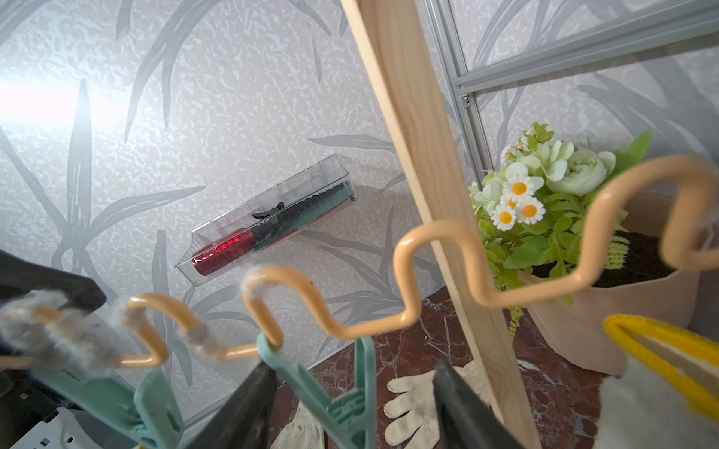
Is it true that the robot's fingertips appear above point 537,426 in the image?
yes
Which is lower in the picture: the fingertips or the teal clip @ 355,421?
the teal clip @ 355,421
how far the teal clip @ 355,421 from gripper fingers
17 millimetres
